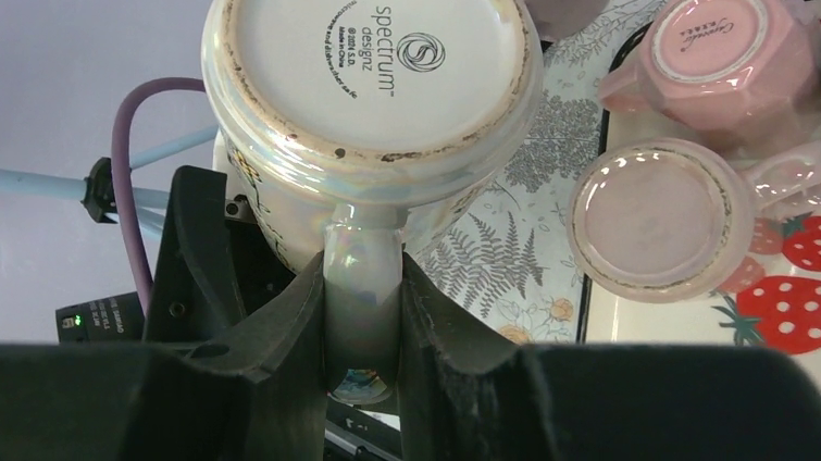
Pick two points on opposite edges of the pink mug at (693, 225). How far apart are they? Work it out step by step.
True size ≈ 7.4 cm
Edge pixels: (692, 298), (695, 143)
Apparent size = √((695 − 692)² + (298 − 143)²) = 155 px
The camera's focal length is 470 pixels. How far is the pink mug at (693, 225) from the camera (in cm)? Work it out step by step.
Depth = focal length × true size ÷ apparent size = 470 × 7.4 ÷ 155 = 22.4 cm
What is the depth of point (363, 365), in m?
0.11
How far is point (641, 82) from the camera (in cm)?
26.5
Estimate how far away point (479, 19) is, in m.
0.12
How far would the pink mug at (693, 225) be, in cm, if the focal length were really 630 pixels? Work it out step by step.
Depth = focal length × true size ÷ apparent size = 630 × 7.4 ÷ 155 = 30.1 cm
